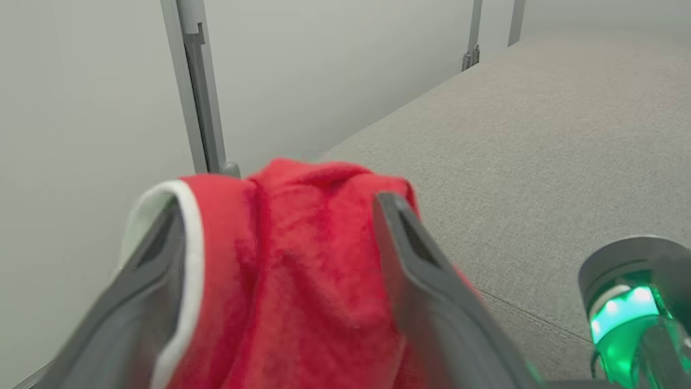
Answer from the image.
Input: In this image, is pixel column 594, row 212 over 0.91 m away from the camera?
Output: no
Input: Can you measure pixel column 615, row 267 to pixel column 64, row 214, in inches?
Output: approximately 25.5 in
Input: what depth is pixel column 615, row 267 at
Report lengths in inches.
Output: approximately 6.7 in
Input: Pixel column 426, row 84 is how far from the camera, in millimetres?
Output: approximately 1379 mm
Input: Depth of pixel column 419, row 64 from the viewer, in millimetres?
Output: approximately 1298 mm
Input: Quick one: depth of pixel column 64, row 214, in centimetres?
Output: approximately 59.7 cm
